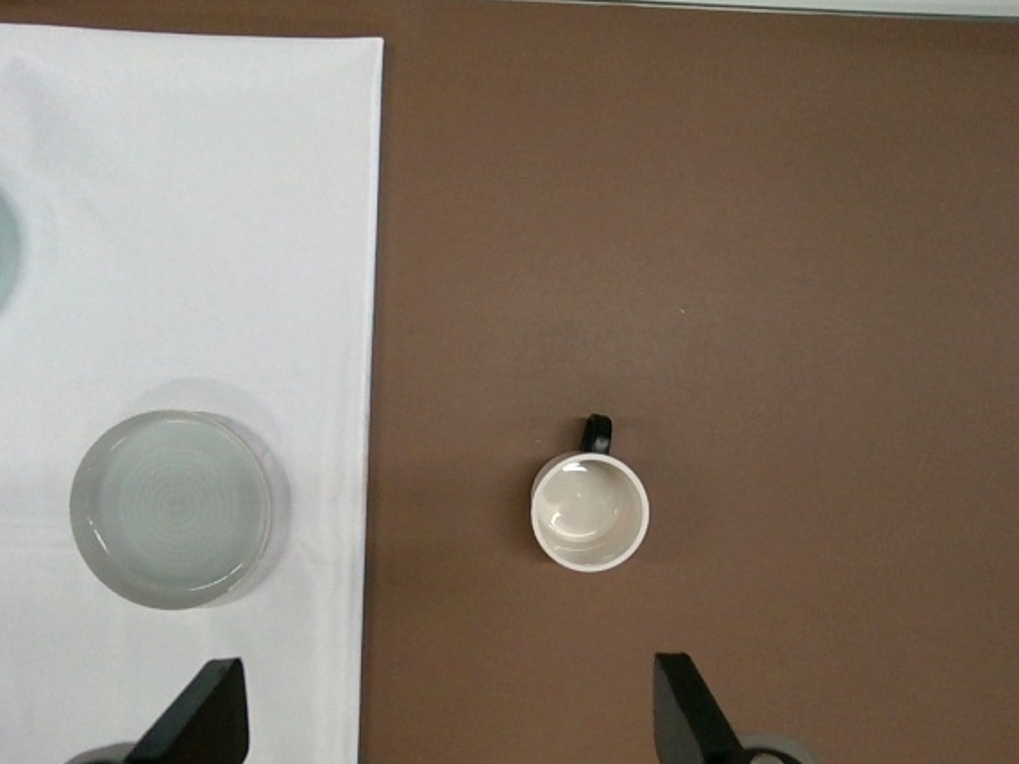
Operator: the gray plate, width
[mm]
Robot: 192 millimetres.
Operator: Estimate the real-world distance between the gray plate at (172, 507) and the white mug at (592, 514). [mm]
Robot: 385 millimetres.
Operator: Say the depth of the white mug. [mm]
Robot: 626 millimetres.
